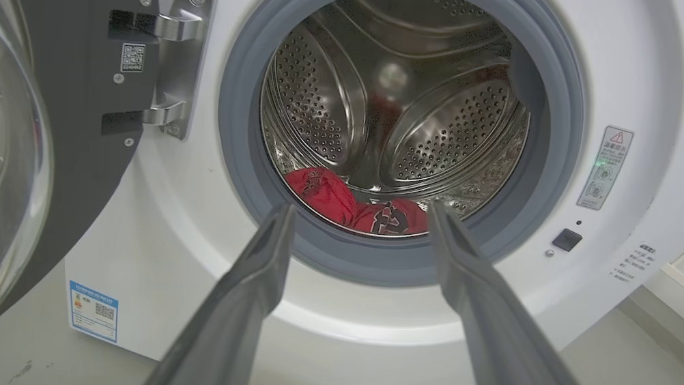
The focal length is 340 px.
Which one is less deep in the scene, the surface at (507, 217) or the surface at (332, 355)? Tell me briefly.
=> Closer: the surface at (507, 217)
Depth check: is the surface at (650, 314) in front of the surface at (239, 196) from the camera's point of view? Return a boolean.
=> False
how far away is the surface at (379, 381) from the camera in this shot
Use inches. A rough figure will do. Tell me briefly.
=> Around 19 inches.
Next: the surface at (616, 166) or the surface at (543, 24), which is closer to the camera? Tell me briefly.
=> The surface at (543, 24) is in front.
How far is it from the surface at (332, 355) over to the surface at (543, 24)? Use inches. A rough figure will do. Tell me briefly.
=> Around 17 inches.
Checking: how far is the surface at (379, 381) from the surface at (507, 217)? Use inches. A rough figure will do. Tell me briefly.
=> My estimate is 12 inches.
